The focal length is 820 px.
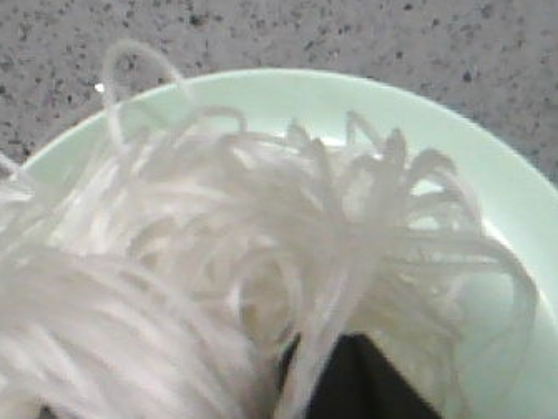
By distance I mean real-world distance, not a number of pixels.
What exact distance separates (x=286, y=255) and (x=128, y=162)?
35mm

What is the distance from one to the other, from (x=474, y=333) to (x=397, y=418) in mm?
132

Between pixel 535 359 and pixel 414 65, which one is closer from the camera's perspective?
pixel 535 359

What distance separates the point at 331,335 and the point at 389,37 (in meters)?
0.17

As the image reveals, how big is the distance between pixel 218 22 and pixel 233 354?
18.5 cm

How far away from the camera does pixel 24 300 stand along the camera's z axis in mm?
115

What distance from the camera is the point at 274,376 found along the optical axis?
10.7cm

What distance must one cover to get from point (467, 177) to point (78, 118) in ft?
0.40

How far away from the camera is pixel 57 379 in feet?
0.33

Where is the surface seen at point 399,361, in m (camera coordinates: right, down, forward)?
(0.023, 0.030, 0.165)

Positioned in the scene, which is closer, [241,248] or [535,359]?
[241,248]

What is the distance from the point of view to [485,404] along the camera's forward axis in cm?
21.0

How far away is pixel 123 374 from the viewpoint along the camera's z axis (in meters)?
0.10

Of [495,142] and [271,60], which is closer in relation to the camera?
[495,142]

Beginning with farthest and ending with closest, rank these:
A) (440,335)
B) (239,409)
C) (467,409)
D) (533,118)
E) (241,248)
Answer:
(533,118) > (467,409) > (440,335) > (241,248) > (239,409)

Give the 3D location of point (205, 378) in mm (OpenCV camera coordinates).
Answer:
(-9, 21, 102)

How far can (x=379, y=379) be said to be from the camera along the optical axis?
0.10 metres

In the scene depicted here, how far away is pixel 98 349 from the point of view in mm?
103

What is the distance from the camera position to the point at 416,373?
168mm

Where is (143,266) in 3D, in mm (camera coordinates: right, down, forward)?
(-20, 8, 118)

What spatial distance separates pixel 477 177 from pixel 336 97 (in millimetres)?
44

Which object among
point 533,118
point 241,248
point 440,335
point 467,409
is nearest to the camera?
point 241,248

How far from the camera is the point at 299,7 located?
27.2 centimetres
